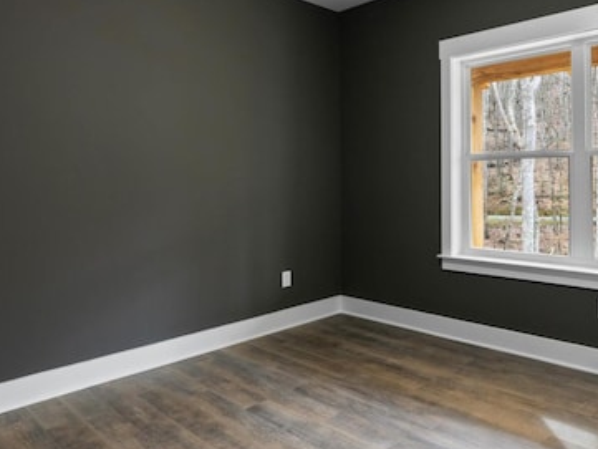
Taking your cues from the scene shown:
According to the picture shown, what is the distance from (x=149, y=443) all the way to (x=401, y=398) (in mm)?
1245

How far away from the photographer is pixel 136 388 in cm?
319

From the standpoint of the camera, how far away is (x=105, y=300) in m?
3.35

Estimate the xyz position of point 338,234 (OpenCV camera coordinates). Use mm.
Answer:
(383, 82, 4603)

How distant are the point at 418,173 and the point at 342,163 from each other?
0.87 m

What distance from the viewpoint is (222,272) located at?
12.7ft

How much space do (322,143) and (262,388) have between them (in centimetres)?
219

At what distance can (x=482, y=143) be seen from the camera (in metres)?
3.62

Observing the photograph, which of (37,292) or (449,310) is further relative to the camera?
(449,310)

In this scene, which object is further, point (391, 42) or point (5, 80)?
point (391, 42)

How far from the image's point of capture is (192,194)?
12.1ft

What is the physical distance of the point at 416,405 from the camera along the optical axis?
2692 millimetres

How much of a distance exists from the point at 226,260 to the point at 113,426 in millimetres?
1413

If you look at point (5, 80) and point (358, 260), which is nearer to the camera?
point (5, 80)

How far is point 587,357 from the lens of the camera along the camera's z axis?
2916 mm

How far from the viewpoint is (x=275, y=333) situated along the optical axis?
409 centimetres

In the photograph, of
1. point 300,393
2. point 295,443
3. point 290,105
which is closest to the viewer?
point 295,443

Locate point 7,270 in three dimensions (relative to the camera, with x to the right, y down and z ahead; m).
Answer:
(-1.50, 0.23, 3.02)

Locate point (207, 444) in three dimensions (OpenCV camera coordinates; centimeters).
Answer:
(-38, 98, 247)

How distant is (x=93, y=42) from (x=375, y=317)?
2866 mm

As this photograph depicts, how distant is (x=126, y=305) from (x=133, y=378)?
0.44 metres

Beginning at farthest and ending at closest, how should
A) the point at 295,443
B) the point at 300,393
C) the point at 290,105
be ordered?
the point at 290,105 → the point at 300,393 → the point at 295,443

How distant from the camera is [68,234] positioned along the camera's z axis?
320 cm
